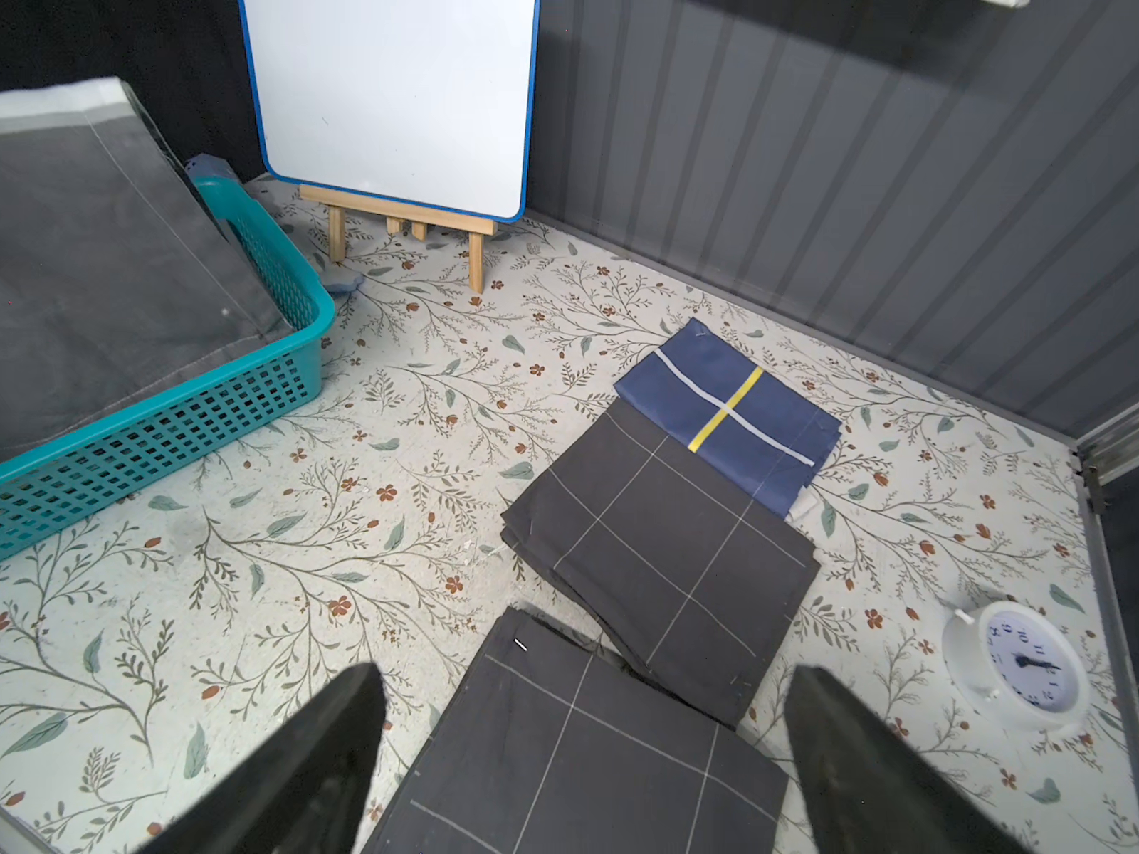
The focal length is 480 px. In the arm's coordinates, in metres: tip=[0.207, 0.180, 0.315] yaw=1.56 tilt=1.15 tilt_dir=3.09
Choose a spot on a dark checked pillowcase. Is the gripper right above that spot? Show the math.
Dark checked pillowcase: pixel (594, 776)
Where the gripper would land: (546, 790)
Gap right in the image ≈ 0.031 m
Gap up in the image ≈ 0.007 m
Image right, in the arm's axes = (cos(yaw), sin(yaw)) = (cos(1.56), sin(1.56)) = (0.011, 1.000)
Image up, in the arm's axes = (-sin(yaw), cos(yaw)) = (-1.000, 0.011)
Move = gap right × image right + gap up × image up = 0.031 × (0.011, 1.000) + 0.007 × (-1.000, 0.011) = (-0.007, 0.031) m
New position = tip + move = (0.207, 0.180) + (-0.007, 0.031) = (0.200, 0.211) m
Distance to move = √((-0.007)² + 0.031²) = 0.032 m
Lined up (within 0.02 m)? 0.032 ≥ 0.02, so no
